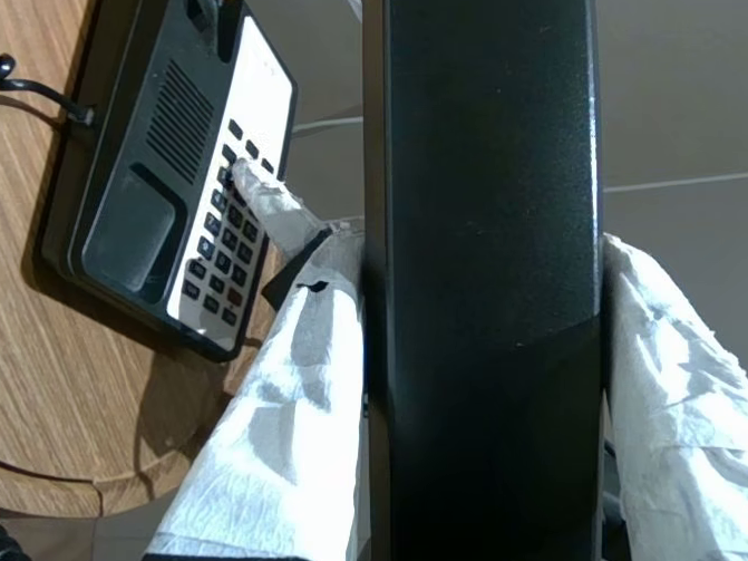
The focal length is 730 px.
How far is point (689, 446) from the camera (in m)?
0.070
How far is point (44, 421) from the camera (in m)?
0.338
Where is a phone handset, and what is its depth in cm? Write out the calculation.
Position in the image: (485, 104)
Opposite edges: (365, 272), (598, 270)
Apparent span = sqrt((598 - 365)^2 + (272 - 270)^2) = 233 px
Physical span: about 3.1 cm
Depth = focal length * physical span / apparent span = 730 * 3.1 / 233 = 9.7 cm
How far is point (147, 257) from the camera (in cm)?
38.0
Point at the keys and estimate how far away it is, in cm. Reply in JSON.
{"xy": [226, 237], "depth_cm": 43.4}
